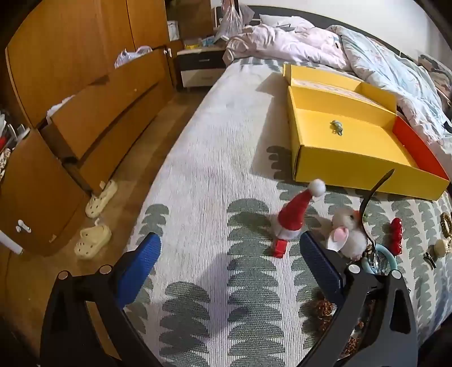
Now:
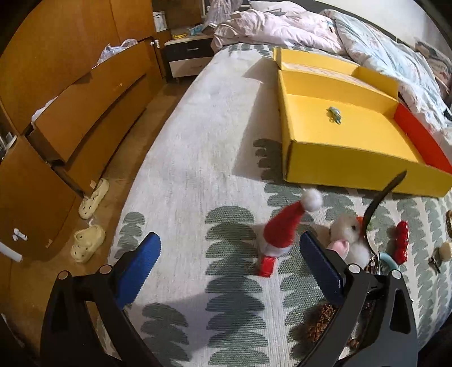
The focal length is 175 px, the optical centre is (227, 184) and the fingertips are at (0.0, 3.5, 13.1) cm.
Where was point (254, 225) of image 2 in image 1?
[269, 215]
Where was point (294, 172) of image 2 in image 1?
[302, 173]
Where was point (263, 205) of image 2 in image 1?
[276, 199]
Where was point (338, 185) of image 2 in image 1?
[339, 185]
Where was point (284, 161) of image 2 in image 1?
[294, 164]
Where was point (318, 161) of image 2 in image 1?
[322, 163]
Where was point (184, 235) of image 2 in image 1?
[207, 222]
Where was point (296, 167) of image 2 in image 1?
[304, 168]
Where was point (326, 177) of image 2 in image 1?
[329, 178]
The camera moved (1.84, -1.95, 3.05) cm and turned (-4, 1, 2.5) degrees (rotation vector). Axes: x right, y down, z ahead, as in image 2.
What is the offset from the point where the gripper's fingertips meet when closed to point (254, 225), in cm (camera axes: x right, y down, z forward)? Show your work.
Match in image 1: (269, 215)
Lens distortion: small
Without the rotation = (269, 215) rotated by (4, -1, -2.5) degrees = (266, 201)
Parallax in y = 201 - 225 = -24 px
Pixels from centre = 201 - 184 = 17 px
Depth = (focal length × move down - pixels from centre × move ahead) / parallax = (175 × (-1.95) - 17 × 3.05) / (-24) = (-341.25 - 51.85) / (-24) = -393.1 / (-24) = 16.4 cm
Right of the camera ≈ 2.7 cm
Down from the camera ≈ 4.0 cm
From the fingertips = (right, down, depth) - fingertips = (2.7, 4.0, 16.4) - (0.0, 3.5, 13.1) = (2.7, 0.5, 3.3) cm
If I closed now, would that point be between the fingertips? no
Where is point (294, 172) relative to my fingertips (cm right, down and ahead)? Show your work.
Match in image 1: (302, 173)
Lens distortion: too large to triangulate
Depth ≈ 16.5 cm
Right of the camera ≈ 6.7 cm
Down from the camera ≈ -1.1 cm
From the fingertips = (right, down, depth) - fingertips = (6.7, -1.1, 16.5) - (0.0, 3.5, 13.1) = (6.7, -4.6, 3.4) cm
If I closed now, would that point be between the fingertips? no
